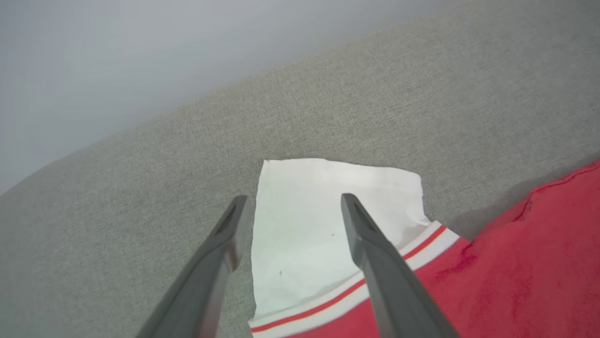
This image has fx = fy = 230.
> How far back from the lens is the spot at column 262, row 166?
approximately 205 millimeters
> Range to the spot at column 301, row 165?
approximately 202 millimeters
> How much distance separates the camera from the spot at column 124, row 244?
approximately 195 millimeters
> Give me the range from the camera to the spot at column 89, row 49.
approximately 291 millimeters
> Any idea how far the spot at column 301, row 165 is from the spot at column 330, row 235?
approximately 63 millimeters
> What's the range from the camera to the spot at column 438, row 90?
approximately 220 millimeters
> what is distance between the spot at column 262, row 166 and the spot at column 124, row 244
approximately 137 millimeters
